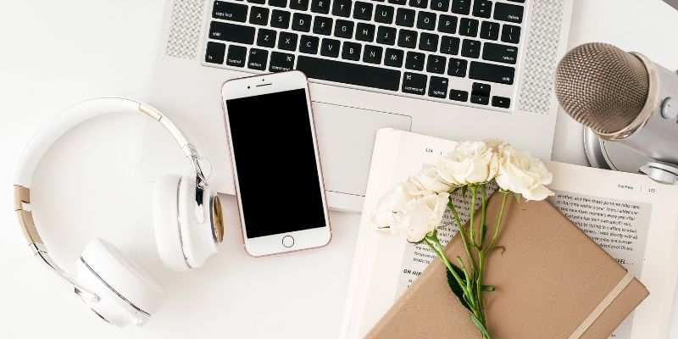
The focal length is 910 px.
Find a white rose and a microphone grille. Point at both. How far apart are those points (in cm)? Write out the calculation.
White rose: at (469, 163), depth: about 70.9 cm
Microphone grille: at (602, 86), depth: about 62.2 cm
Difference in the image plane: about 9.4 cm
Depth difference = 70.9 - 62.2 = 8.7 cm
Total distance = sqrt(difference in the image plane^2 + depth difference^2) = sqrt(9.4^2 + 8.7^2) = 12.8 cm
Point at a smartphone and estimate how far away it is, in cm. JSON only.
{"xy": [275, 163], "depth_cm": 82.5}
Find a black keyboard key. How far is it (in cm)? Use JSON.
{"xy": [349, 73], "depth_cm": 81.0}
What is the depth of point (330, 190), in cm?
81.8
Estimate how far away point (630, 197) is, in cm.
80.1
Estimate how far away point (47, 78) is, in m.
0.832
